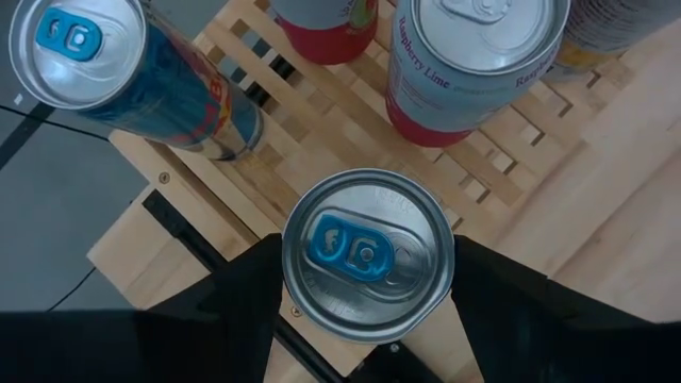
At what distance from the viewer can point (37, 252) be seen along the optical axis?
136.9 cm

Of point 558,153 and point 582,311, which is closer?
point 582,311

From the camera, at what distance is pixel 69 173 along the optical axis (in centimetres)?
136.6

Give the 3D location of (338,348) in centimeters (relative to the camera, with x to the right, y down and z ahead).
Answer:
(-0.3, 11.0, 24.5)

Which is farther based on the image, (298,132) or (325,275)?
(298,132)

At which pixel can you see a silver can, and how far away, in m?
(366, 255), 0.104 m

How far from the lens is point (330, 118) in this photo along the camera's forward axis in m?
0.252

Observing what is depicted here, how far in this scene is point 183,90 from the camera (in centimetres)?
14.8

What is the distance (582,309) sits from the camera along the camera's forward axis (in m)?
0.062

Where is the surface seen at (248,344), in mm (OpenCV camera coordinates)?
(-19, 31, 70)

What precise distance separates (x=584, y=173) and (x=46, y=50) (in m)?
0.468

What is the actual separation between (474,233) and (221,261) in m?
0.298

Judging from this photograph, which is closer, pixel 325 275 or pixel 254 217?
pixel 325 275

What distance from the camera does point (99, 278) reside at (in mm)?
1315

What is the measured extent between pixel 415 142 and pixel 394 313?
0.154 metres

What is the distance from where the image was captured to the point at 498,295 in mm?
77

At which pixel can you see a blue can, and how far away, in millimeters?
[127,73], 121 millimeters

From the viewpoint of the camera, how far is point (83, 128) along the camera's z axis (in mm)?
1360

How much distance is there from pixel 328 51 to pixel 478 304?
188 mm
